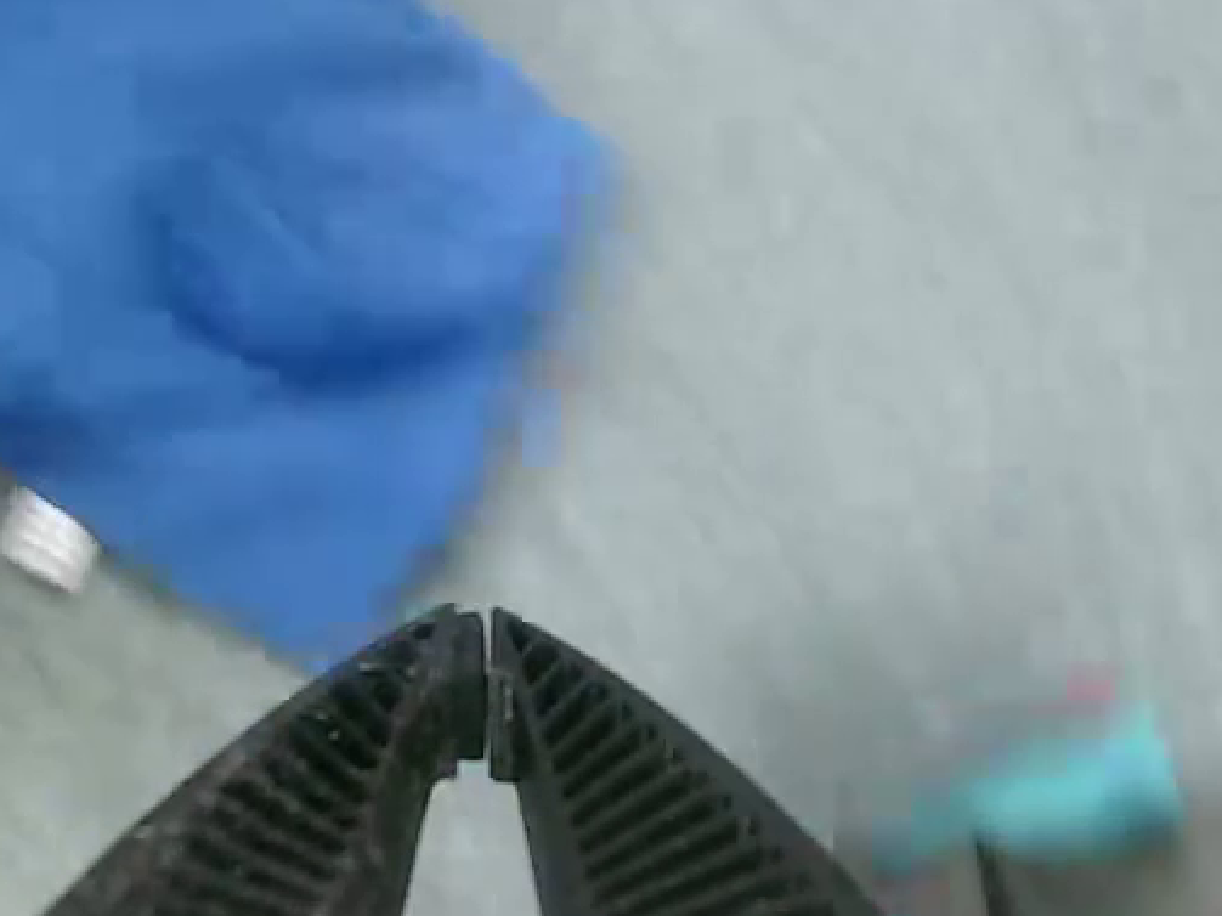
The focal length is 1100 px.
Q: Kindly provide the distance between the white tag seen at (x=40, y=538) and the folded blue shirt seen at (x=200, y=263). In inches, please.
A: 2.8 inches
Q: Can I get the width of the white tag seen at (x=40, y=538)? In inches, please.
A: 0.6 inches
